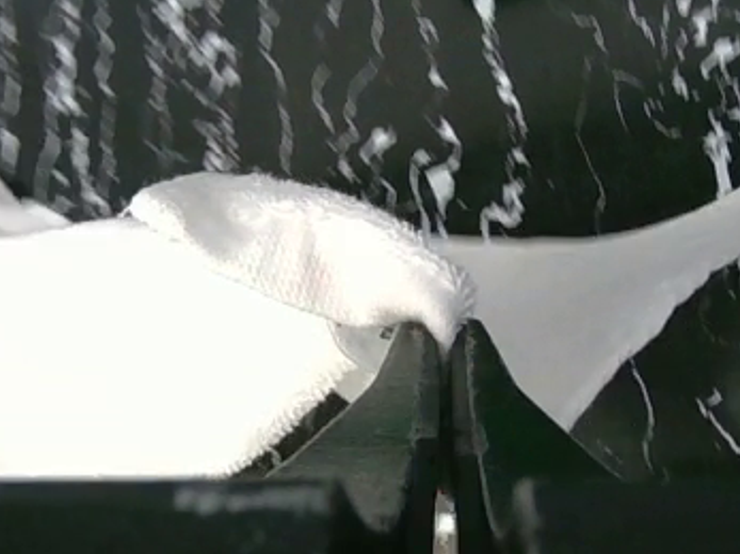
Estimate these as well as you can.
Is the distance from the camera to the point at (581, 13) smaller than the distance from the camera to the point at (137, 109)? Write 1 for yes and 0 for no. 1
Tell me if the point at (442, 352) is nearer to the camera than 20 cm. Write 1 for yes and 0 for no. 1
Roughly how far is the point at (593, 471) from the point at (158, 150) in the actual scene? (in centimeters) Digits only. 50.8
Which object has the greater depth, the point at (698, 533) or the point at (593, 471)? point at (593, 471)
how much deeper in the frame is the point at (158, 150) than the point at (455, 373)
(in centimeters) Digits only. 43.6
